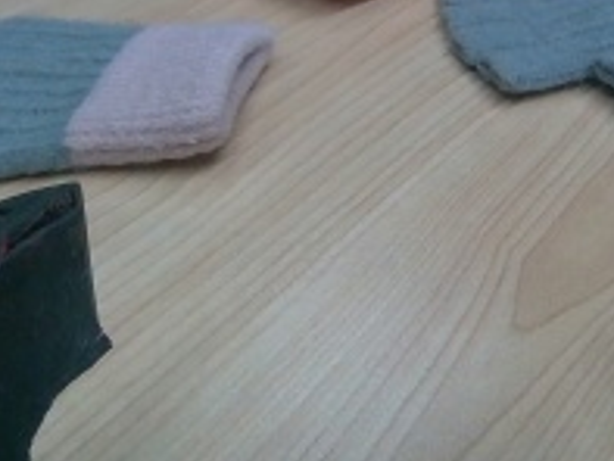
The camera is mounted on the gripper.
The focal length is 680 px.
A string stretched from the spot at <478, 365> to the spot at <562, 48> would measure 14.3 cm.
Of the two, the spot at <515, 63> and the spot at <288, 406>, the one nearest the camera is the spot at <288, 406>.
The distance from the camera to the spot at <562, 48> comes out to 24.1 cm.
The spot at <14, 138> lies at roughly 22.5 cm from the camera.
